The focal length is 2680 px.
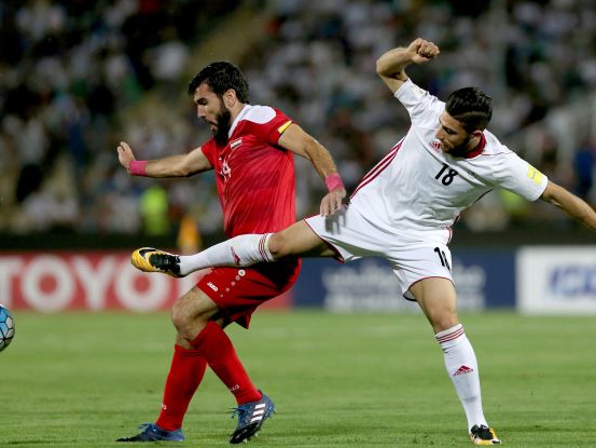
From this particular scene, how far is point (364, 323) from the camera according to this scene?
39.3 metres

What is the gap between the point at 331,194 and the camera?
15164 millimetres

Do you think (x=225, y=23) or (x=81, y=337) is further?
(x=225, y=23)

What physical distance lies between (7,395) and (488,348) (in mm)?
9803

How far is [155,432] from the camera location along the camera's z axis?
1628 cm

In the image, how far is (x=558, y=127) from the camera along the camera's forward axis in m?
46.5

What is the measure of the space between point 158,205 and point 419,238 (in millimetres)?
30558

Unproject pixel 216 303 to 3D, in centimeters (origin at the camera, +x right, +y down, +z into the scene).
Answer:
(-50, 48, 1622)

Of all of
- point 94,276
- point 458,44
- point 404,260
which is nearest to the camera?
point 404,260

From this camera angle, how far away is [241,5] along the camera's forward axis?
54883 mm

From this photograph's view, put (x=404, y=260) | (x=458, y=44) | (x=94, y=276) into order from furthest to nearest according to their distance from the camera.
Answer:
(x=458, y=44) → (x=94, y=276) → (x=404, y=260)

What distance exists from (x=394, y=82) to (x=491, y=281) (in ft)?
90.2

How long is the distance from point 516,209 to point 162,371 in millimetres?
20200

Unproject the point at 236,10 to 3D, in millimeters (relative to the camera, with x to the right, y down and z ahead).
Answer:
(-1254, -4356, 54664)

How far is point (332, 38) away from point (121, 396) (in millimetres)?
31994

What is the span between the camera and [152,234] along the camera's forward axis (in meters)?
44.9

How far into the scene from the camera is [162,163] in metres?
17.5

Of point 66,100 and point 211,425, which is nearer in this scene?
point 211,425

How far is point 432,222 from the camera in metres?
16.3

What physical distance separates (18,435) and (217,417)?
266cm

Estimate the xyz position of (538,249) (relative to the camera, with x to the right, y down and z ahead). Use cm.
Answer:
(382, 41, 4256)

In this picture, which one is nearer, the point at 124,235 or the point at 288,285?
the point at 288,285

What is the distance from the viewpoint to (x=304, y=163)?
4625cm
